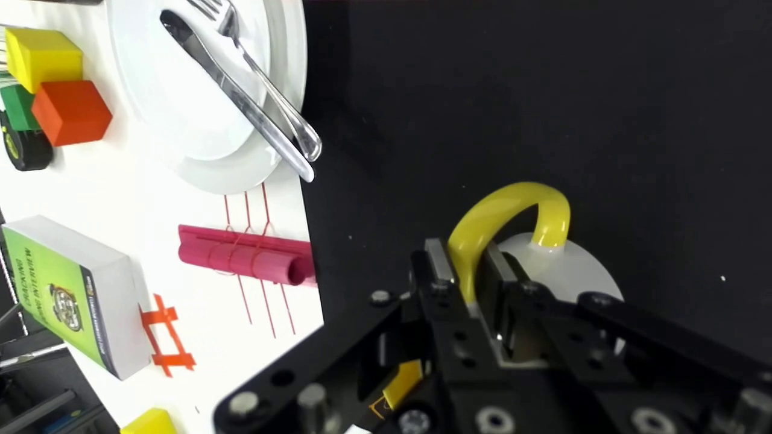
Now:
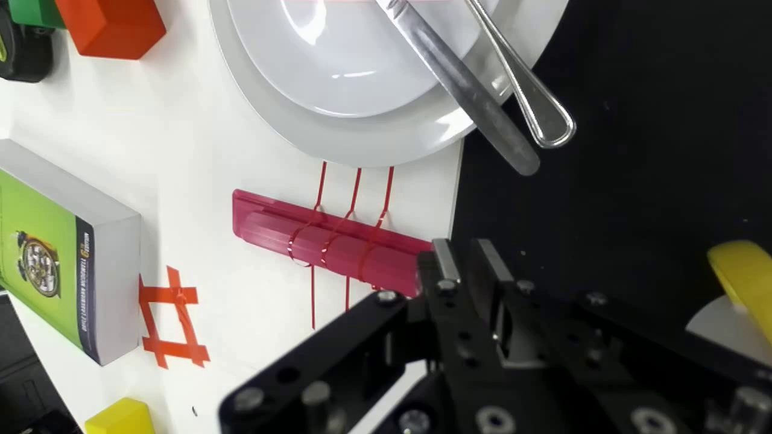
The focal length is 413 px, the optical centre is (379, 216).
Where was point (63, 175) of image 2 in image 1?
[74, 235]
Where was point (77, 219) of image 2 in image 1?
[80, 267]
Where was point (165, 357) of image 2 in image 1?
[169, 367]
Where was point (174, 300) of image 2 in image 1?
[163, 320]
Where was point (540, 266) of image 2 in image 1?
[365, 245]
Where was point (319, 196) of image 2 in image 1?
[228, 219]
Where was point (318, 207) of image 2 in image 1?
[229, 228]
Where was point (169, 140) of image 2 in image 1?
[132, 196]
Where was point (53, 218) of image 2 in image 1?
[66, 269]
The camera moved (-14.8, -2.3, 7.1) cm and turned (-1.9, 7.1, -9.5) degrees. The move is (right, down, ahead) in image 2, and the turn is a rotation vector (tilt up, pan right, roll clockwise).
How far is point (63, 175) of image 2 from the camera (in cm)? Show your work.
Match in image 1: (74, 235)
Lens distortion: small
Without the rotation = (74, 235) rotated by (1.9, -7.1, 9.5) degrees = (-11, 162)
Parallax in x = -11 - 63 = -74 px
Pixels from centre = -11 - 379 = -390 px
Depth = (focal length × move right - pixels from centre × move ahead) / parallax = (413 × (-14.8) - (-390) × 7.1) / (-74) = (-6112.4 - (-2769)) / (-74) = -3343.4 / (-74) = 45.2 cm
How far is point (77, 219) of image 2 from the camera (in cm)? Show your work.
Match in image 1: (80, 267)
Lens distortion: small
Without the rotation = (80, 267) rotated by (1.9, -7.1, 9.5) degrees = (-9, 198)
Parallax in x = -9 - 77 = -86 px
Pixels from centre = -9 - 379 = -388 px
Depth = (focal length × move right - pixels from centre × move ahead) / parallax = (413 × (-14.8) - (-388) × 7.1) / (-86) = (-6112.4 - (-2754.8)) / (-86) = -3357.6 / (-86) = 39.0 cm
